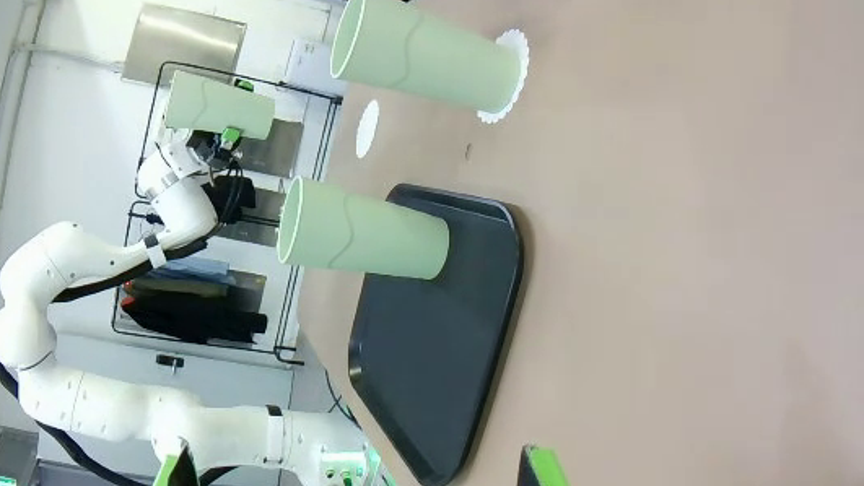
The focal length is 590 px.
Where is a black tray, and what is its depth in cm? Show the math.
Position in the image: (449, 366)
Opposite edges: (400, 454), (467, 196)
Size in pixels = √((467 − 400)² + (454 − 196)²) = 267 px
Physical size ≈ 26.5 cm
Distance from the camera = focal length × physical size ÷ size in pixels = 590 × 26.5 ÷ 267 = 58.6 cm
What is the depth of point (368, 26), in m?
0.441
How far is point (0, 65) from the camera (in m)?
3.190
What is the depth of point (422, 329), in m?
0.611
